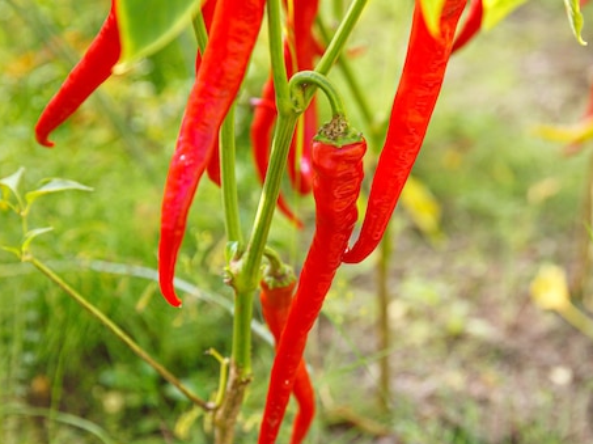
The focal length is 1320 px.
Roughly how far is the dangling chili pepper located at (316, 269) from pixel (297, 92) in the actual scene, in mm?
67 mm
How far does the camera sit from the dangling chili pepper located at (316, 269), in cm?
47.9 cm
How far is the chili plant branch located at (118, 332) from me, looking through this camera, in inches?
20.4 in
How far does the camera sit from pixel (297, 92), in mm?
450 mm
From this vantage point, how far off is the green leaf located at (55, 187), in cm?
50.2 cm
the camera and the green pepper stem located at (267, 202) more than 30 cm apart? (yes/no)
yes
